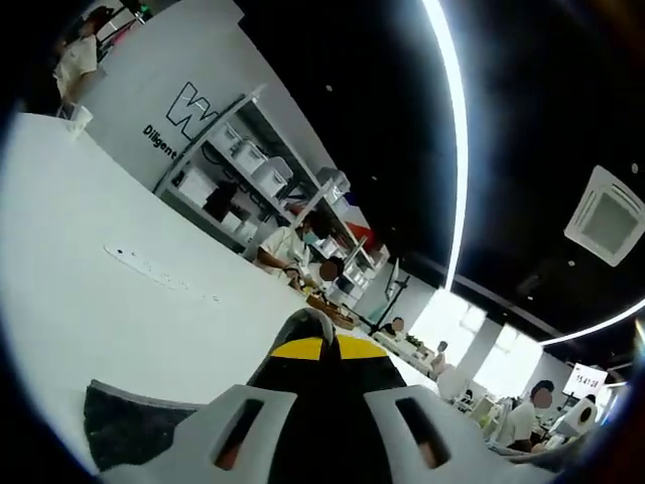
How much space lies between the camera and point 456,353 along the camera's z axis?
422.8 centimetres

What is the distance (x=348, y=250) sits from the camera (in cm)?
411.0

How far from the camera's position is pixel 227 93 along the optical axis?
6.100 feet

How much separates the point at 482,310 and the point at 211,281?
636.5 centimetres

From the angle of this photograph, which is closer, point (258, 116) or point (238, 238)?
point (258, 116)

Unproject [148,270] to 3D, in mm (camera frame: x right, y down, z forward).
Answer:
(-290, 48, 257)

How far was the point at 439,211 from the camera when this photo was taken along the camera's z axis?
9.650 ft

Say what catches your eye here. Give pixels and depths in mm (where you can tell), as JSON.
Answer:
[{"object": "table", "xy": [91, 262]}, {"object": "light strip", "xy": [461, 131], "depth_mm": 1338}]

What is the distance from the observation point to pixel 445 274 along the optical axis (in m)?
4.505

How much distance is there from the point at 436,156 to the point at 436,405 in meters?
2.669

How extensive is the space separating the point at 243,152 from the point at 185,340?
1.982m

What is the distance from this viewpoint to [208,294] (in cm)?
37.8

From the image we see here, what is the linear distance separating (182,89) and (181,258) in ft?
7.644

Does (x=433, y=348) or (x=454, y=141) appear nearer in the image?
(x=454, y=141)

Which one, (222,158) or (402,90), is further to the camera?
(222,158)

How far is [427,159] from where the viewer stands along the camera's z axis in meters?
2.272

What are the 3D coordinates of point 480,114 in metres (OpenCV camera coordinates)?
(1.453, -1.192, 1.342)

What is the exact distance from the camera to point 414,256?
485.7cm
